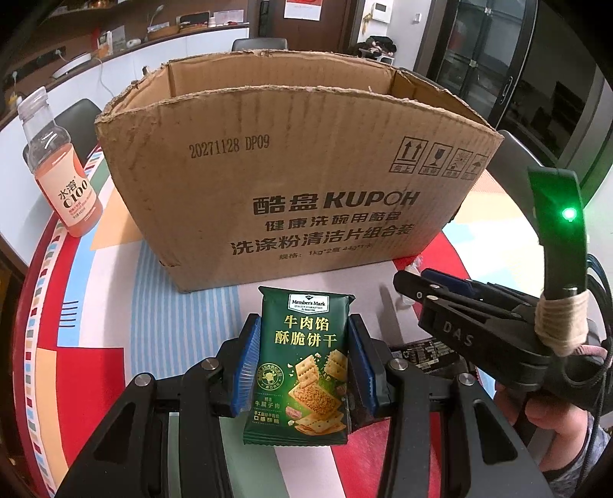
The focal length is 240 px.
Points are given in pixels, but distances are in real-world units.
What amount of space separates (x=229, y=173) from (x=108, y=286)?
18.5 cm

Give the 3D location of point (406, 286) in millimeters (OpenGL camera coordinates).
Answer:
(80, -20, -171)

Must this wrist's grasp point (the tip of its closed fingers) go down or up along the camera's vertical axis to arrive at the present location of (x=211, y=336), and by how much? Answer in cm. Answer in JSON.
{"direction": "down", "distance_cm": 2.2}

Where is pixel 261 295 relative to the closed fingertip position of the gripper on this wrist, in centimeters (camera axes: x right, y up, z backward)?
(-3.4, 0.7, -5.5)

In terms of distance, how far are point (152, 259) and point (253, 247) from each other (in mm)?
122

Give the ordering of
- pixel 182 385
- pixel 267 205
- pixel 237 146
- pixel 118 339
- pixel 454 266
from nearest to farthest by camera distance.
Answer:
pixel 182 385 < pixel 237 146 < pixel 267 205 < pixel 118 339 < pixel 454 266

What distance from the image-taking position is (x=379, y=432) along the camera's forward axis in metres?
0.13

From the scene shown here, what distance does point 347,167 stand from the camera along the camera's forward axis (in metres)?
0.11

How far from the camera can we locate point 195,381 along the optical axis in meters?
0.07

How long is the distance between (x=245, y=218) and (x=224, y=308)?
87 mm

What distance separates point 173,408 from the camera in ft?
0.20

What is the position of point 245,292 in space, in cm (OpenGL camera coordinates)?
(-4.7, -2.5, -18.5)

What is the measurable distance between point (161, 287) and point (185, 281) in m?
0.04

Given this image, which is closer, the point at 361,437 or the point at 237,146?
the point at 237,146

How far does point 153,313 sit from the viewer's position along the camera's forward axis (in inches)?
6.46

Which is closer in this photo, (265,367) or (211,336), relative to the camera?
(265,367)

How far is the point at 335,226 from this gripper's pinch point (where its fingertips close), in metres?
0.06

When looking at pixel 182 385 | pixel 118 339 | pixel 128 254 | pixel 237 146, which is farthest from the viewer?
pixel 128 254

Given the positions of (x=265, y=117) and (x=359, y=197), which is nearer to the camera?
(x=265, y=117)

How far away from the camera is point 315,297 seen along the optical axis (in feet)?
0.39

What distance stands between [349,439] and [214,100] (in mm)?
203

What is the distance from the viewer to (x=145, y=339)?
0.15 meters

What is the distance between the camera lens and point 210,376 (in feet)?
0.23

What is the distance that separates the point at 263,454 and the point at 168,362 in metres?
0.10

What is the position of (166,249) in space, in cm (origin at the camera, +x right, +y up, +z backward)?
(-8.3, 0.7, -12.5)

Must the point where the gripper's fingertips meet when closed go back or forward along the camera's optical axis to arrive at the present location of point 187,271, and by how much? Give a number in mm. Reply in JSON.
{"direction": "forward", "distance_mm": 19}

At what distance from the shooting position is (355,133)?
0.09 meters
